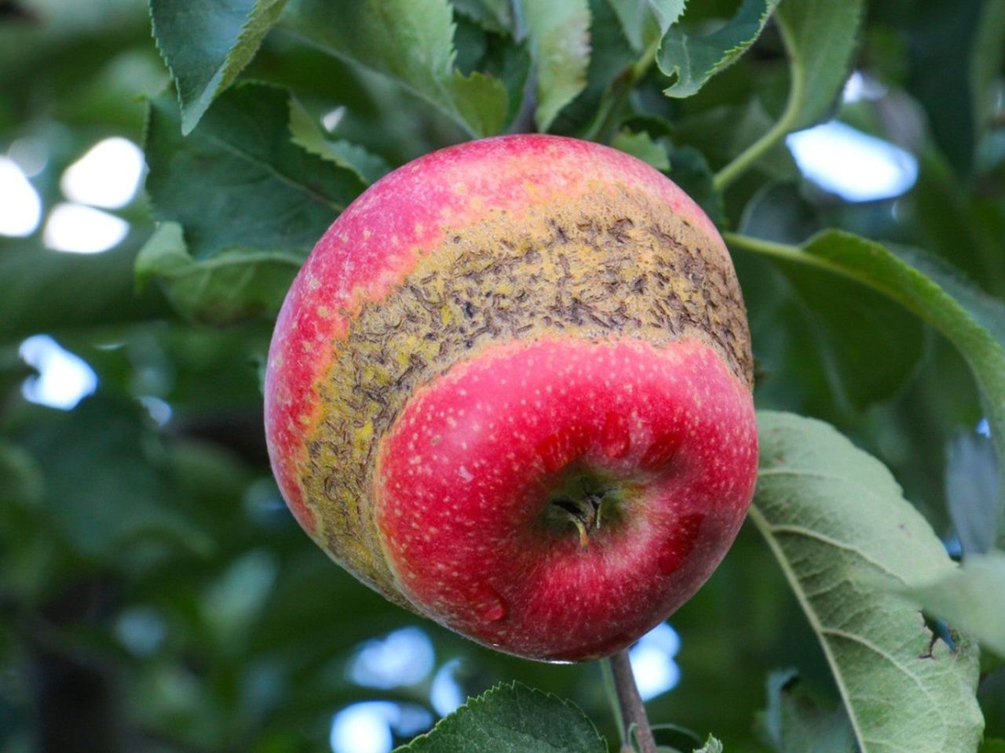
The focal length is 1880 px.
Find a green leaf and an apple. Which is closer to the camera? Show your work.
Green leaf: pixel (237, 201), depth ≈ 32.9 cm
Apple: pixel (519, 393), depth ≈ 25.4 cm
Compare the depths: 25.4 < 32.9
Answer: apple
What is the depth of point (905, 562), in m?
0.305
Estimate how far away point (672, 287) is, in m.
0.272
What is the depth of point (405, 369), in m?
0.264
